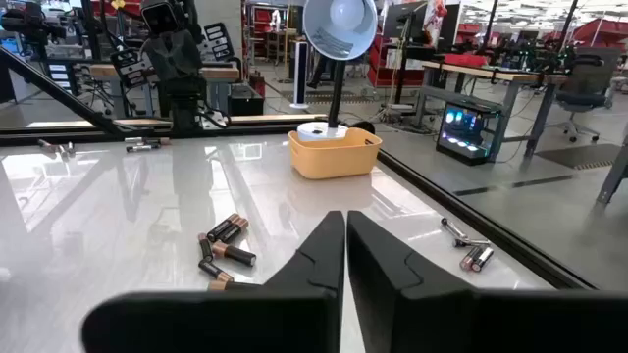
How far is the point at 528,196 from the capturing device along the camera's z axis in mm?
2473

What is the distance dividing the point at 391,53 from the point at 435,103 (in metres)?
1.116

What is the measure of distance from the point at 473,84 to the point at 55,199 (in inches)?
145.06

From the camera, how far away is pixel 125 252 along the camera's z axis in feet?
1.106

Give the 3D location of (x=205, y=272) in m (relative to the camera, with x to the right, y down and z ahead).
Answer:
(-0.107, 0.096, 0.318)

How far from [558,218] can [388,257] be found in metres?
2.731

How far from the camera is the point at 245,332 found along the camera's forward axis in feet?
0.116

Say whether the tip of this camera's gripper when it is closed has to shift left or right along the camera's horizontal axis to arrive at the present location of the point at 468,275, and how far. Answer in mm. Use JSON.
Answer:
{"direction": "right", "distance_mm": 157}

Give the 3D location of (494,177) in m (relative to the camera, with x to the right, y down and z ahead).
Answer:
(1.589, 0.015, 2.776)

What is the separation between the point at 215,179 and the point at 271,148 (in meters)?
0.180

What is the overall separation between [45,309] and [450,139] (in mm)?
3413

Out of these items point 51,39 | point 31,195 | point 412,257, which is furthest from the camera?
point 51,39

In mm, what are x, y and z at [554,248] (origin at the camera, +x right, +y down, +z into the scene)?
(1429, 427, 1861)

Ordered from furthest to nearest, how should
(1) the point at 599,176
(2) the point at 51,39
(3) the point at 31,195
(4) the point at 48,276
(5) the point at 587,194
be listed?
1. (1) the point at 599,176
2. (5) the point at 587,194
3. (2) the point at 51,39
4. (3) the point at 31,195
5. (4) the point at 48,276

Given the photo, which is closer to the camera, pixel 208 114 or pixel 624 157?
pixel 208 114

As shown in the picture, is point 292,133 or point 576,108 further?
point 576,108

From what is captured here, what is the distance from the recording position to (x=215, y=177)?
0.518 m

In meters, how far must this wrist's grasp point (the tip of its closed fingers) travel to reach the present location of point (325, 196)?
0.376

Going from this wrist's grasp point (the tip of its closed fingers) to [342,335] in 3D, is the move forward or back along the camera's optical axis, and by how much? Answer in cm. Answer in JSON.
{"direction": "forward", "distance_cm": 15.3}

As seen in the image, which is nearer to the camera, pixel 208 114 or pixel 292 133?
pixel 292 133

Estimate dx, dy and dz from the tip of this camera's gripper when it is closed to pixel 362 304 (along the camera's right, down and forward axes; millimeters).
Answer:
(2, 14, -28)

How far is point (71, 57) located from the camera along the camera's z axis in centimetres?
214.1

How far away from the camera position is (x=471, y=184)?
103.05 inches

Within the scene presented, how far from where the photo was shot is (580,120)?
154.95 inches

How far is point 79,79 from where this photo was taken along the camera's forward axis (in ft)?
7.203

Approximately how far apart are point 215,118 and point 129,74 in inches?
10.18

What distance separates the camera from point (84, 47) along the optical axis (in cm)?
237.7
